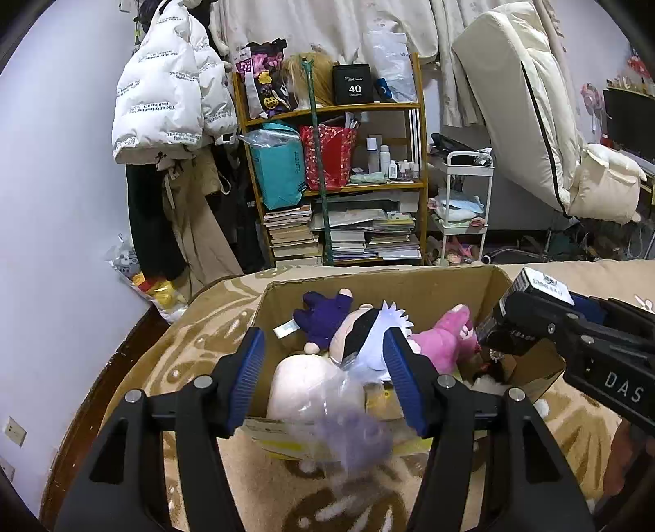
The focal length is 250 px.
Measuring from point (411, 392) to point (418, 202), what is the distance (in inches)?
41.63

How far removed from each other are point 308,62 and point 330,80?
0.112 metres

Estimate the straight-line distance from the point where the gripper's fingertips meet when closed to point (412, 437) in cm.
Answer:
9.7

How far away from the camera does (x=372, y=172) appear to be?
0.984 m

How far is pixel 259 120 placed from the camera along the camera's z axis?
80.2cm

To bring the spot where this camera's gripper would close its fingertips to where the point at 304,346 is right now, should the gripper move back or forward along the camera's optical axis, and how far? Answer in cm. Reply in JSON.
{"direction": "forward", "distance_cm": 9.7}

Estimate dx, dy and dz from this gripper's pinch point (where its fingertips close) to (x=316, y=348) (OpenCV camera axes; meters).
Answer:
(-0.006, 0.038, 0.088)

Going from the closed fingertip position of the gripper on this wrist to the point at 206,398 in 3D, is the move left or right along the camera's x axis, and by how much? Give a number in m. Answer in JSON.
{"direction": "left", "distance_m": 0.036}

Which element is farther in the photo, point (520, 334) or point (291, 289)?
point (291, 289)

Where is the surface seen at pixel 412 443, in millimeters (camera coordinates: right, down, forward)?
(65, 129, 143)

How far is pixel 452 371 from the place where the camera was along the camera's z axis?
0.637ft

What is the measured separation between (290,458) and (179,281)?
92.4 centimetres

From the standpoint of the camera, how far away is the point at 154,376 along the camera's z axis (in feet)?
0.975

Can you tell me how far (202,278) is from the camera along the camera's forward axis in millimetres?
998

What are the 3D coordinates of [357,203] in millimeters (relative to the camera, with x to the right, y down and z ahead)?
(141, -270, 1035)

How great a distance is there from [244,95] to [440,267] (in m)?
0.928

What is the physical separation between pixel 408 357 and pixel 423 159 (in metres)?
0.948

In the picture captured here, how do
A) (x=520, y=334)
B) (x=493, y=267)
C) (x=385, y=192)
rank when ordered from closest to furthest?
1. (x=520, y=334)
2. (x=493, y=267)
3. (x=385, y=192)

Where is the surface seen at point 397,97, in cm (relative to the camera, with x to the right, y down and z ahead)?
(27.5, -63.5, 75.8)

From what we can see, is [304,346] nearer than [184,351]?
Yes

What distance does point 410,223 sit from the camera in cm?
102.0

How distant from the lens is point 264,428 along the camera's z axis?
128 millimetres

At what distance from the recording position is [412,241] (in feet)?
3.532

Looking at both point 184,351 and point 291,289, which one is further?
point 184,351

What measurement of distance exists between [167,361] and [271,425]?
0.298m

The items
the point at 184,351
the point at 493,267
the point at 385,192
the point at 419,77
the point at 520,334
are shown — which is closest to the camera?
the point at 520,334

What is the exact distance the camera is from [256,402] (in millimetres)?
173
